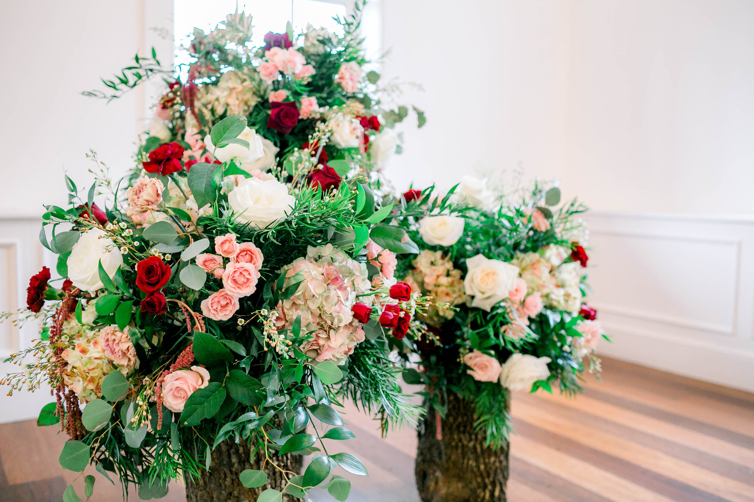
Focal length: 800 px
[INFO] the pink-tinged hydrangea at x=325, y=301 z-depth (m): 1.11
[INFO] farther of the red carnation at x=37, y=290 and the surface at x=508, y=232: surface at x=508, y=232
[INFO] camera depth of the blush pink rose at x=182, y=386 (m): 1.03
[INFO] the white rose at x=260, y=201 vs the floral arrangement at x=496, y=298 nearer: white rose
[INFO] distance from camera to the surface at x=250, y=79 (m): 1.64
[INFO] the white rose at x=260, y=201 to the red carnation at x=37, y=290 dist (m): 0.39
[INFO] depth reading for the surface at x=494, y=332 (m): 1.61
